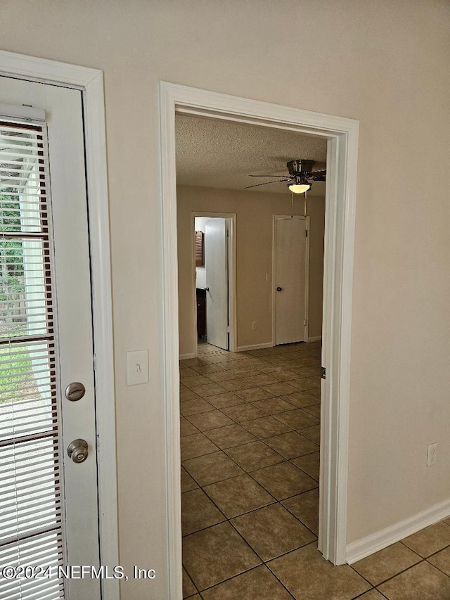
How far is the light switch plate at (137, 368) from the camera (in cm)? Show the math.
Opposite edges: (137, 350), (138, 385)
Real size ~ 12.6 cm
Apparent size = sqrt((138 - 137)**2 + (385 - 350)**2) = 35 px
Focal length ~ 420 px
Depth = focal length * real size / apparent size = 420 * 12.6 / 35 = 151.2 cm
